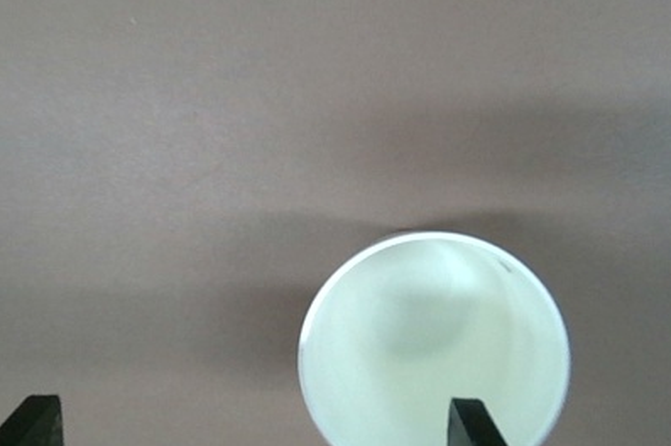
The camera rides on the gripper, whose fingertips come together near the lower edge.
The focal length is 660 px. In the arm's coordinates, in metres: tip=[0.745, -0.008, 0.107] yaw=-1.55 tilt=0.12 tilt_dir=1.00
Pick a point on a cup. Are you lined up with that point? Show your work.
Cup: pixel (428, 321)
Spot straight below the gripper: (298, 327)
Error right in the image ≈ 0.054 m
Error up in the image ≈ 0.003 m
Image right, in the arm's axes = (cos(yaw), sin(yaw)) = (cos(-1.55), sin(-1.55)) = (0.021, -1.000)
Image up, in the arm's axes = (-sin(yaw), cos(yaw)) = (1.000, 0.021)
Move = error right * image right + error up * image up = 0.054 * (0.021, -1.000) + 0.003 * (1.000, 0.021) = (0.004, -0.054) m
New position = tip + move = (0.745, -0.008) + (0.004, -0.054) = (0.749, -0.062) m
Distance to move = sqrt(0.004^2 + (-0.054)^2) = 0.054 m
Lined up (within 0.02 m)? 0.054 >= 0.02, so no
